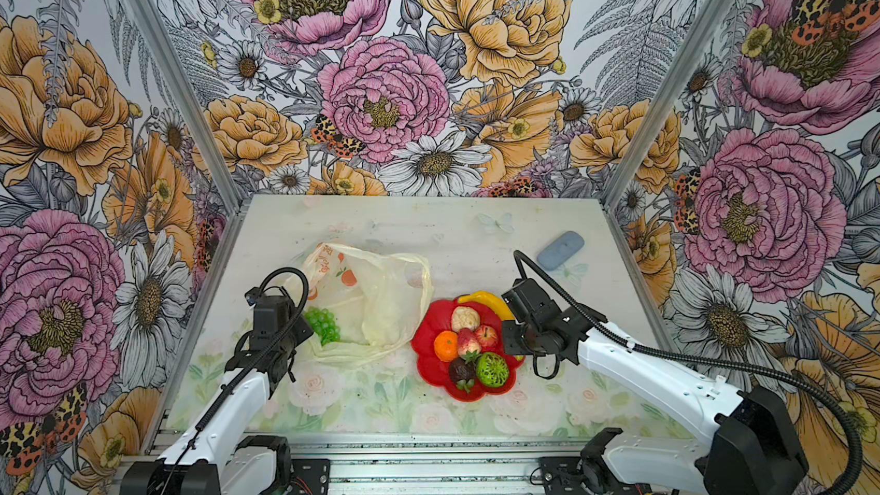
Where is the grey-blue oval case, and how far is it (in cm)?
(563, 248), 108.8 cm
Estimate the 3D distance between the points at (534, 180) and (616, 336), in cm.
76.9
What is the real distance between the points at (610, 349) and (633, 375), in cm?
4.0
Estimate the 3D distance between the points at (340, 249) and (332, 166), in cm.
44.3
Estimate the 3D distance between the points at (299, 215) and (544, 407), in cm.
84.9
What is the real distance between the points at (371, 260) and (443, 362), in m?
0.287
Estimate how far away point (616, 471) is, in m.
0.627
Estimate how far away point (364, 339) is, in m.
0.919
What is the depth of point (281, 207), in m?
1.238
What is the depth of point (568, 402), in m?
0.850
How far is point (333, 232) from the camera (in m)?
1.167
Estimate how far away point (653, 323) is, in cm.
99.5
